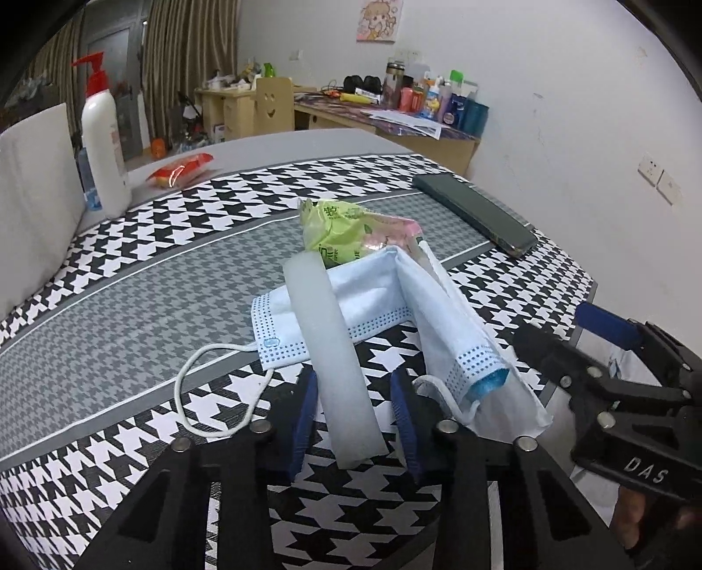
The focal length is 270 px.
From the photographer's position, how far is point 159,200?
0.227 meters

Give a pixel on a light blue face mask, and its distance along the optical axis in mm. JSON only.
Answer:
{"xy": [377, 297], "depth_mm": 145}

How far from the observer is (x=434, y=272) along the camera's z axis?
124 millimetres

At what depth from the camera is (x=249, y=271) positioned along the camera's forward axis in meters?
0.174

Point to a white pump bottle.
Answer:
(103, 132)

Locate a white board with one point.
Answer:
(34, 183)

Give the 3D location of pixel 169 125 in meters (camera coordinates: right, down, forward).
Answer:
(-2.105, -2.069, 2.031)

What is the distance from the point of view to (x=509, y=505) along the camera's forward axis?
4.9 cm

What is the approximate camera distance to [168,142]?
2.202 metres

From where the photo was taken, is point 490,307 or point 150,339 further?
point 490,307

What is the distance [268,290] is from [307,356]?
2.18 inches

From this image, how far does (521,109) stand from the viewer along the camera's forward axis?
0.643 metres

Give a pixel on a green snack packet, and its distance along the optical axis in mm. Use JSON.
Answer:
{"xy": [338, 228], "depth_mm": 150}

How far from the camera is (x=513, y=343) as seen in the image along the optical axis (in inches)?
4.52

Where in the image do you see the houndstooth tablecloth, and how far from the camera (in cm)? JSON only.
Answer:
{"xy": [131, 272], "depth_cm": 15.6}

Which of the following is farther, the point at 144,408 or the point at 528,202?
the point at 528,202

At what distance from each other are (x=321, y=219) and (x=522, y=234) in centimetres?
23.5

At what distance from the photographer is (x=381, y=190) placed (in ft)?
0.938

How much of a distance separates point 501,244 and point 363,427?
22.8 cm

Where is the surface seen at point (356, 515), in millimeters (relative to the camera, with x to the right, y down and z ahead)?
(2, 90, 90)

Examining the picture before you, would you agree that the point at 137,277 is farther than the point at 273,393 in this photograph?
Yes

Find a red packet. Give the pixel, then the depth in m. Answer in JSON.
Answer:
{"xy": [180, 169], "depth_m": 0.232}

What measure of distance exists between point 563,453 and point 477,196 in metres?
0.300
